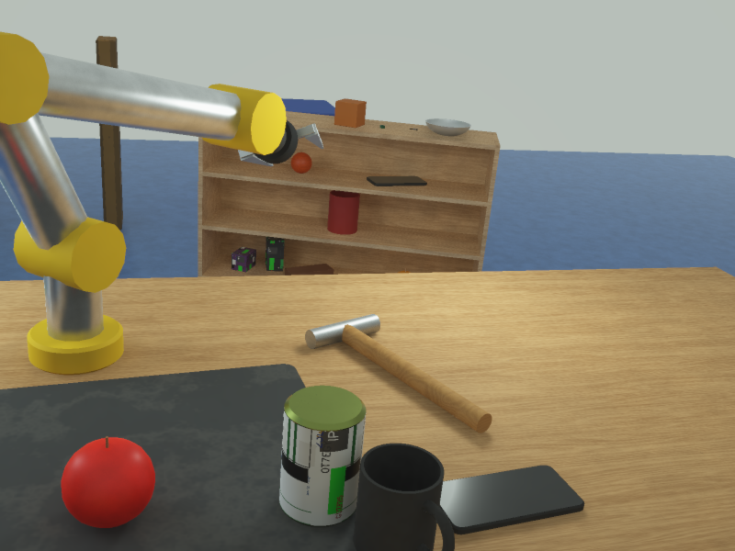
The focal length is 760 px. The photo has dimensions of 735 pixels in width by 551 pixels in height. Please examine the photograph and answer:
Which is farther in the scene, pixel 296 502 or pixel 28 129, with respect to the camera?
pixel 28 129

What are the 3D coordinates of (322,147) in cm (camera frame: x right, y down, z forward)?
(-7.7, -21.6, 128.5)

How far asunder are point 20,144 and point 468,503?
1.877 ft

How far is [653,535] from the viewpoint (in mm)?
725

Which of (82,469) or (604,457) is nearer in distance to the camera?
(82,469)

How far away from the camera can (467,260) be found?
7.193ft

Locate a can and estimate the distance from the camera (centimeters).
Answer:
(322, 455), 66.3 centimeters

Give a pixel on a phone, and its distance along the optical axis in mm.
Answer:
(507, 499), 745 mm

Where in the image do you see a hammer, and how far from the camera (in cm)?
[398,367], 95.4 cm

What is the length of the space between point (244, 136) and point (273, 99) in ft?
0.220

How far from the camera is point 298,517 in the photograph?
2.272ft

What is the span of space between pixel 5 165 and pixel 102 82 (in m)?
0.136

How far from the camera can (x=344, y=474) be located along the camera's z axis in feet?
2.228

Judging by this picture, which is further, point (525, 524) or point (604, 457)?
point (604, 457)

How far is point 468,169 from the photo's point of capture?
6.887 feet

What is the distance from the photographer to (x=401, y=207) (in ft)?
7.075

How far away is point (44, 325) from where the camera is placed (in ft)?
3.112

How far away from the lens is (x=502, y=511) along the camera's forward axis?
2.387 ft

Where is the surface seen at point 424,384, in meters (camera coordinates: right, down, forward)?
(0.068, 0.131, 0.920)

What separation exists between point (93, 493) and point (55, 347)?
0.312 metres
